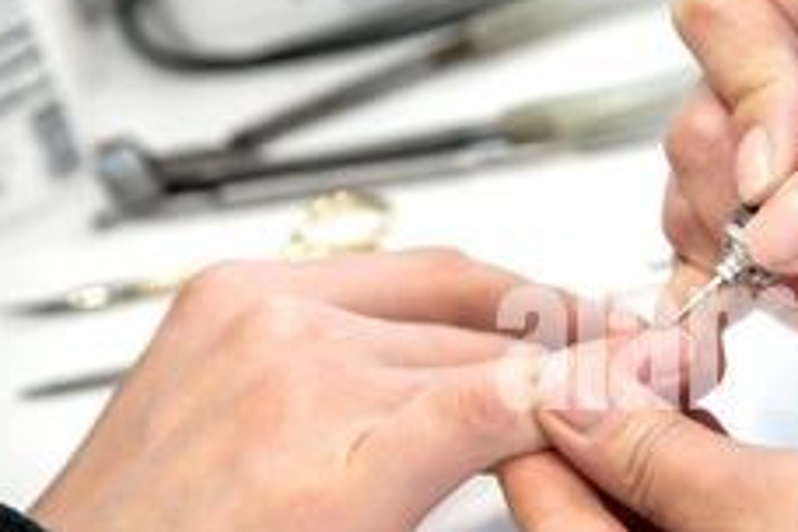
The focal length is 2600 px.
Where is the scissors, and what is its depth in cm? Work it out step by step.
Location: (306, 243)
Opposite edges: (8, 313), (390, 211)
Apparent size = √((390 - 8)² + (313 - 211)²) = 395 px
Physical size ≈ 9.4 cm
Depth = focal length × physical size / apparent size = 2600 × 9.4 / 395 = 61.9 cm
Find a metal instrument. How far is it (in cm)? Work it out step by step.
Location: (376, 159)
Opposite edges: (110, 194), (684, 96)
Apparent size = √((684 - 110)² + (194 - 96)²) = 582 px
Physical size ≈ 14.4 cm
Depth = focal length × physical size / apparent size = 2600 × 14.4 / 582 = 64.3 cm
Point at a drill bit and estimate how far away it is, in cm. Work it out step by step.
Location: (729, 271)
Opposite edges: (684, 323), (750, 211)
Apparent size = √((750 - 684)² + (323 - 211)²) = 130 px
Physical size ≈ 2.6 cm
Depth = focal length × physical size / apparent size = 2600 × 2.6 / 130 = 52.0 cm
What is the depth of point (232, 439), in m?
0.53
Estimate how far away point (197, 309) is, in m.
0.55
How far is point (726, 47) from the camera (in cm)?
54.0
